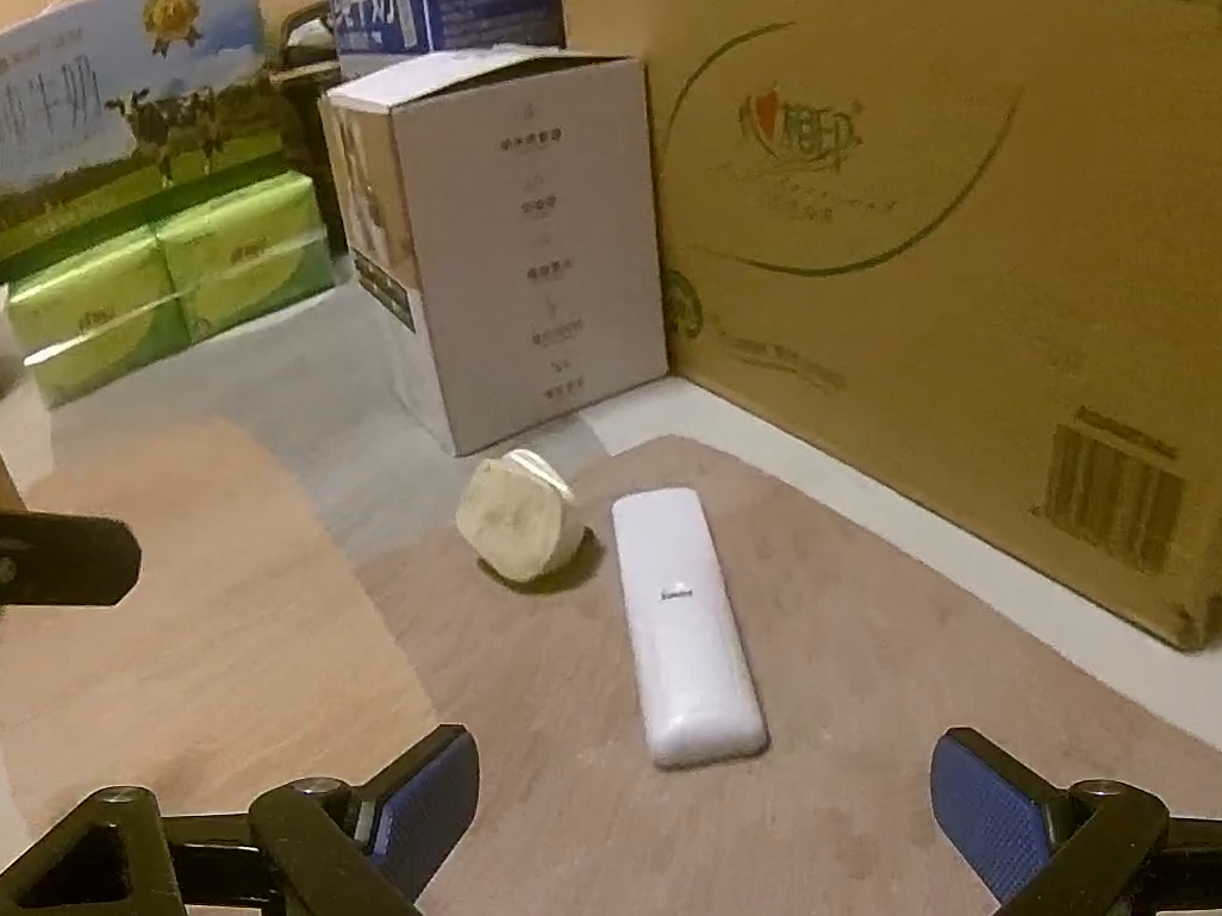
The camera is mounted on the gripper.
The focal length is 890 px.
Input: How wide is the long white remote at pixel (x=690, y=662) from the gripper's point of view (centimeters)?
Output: 3.7
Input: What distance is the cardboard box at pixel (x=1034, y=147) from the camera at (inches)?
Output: 10.2
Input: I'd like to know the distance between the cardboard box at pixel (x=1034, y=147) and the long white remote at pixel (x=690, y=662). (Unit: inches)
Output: 8.2
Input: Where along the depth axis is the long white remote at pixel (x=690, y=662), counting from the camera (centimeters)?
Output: 29.7
